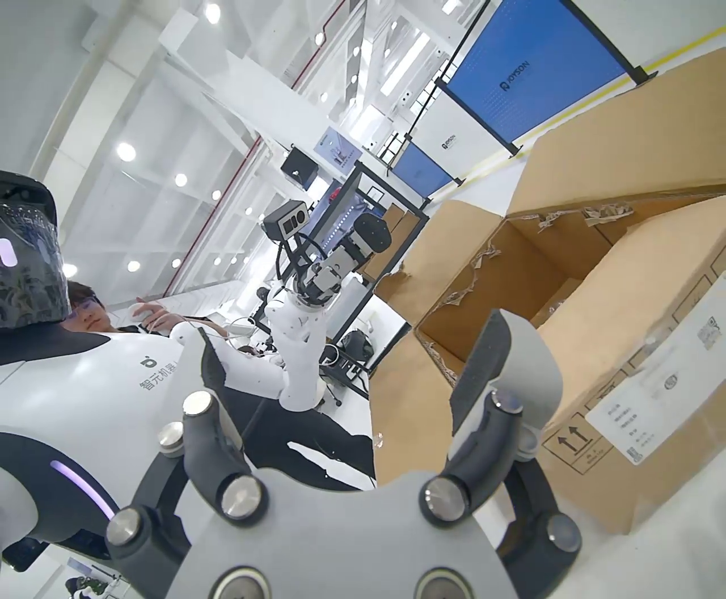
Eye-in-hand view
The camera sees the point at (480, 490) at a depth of 5.9 cm.
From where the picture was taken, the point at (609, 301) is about 20.3 cm away.
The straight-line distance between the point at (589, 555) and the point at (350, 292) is 96.2 cm.
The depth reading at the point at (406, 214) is 108.3 cm.
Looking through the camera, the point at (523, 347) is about 7.7 cm away.
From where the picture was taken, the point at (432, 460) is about 24.5 cm away.
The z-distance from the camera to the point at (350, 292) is 112.8 cm.
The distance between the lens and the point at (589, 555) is 23.5 cm.
